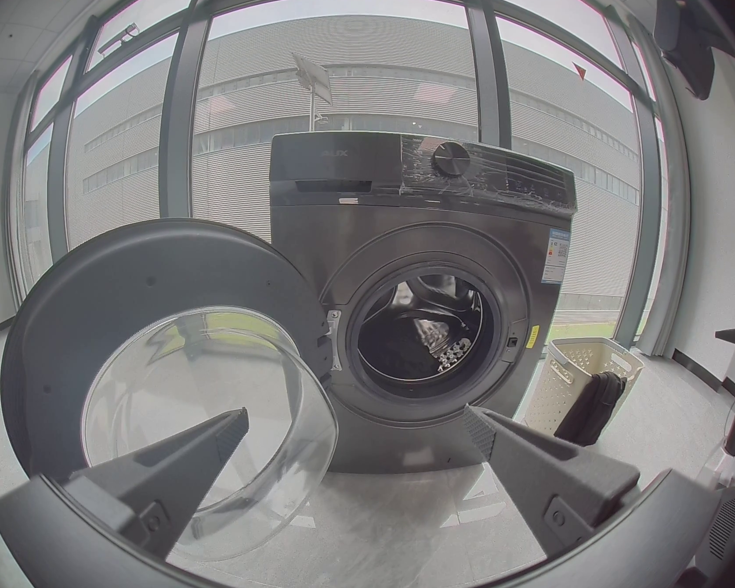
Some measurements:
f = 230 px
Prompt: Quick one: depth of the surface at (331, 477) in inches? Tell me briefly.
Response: 21.7 in, roughly.

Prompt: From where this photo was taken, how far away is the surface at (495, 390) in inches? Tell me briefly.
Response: Close to 19.0 in.

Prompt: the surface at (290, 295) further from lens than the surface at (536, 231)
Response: No.

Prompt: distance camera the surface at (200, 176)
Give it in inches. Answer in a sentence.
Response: That's 34.5 in.

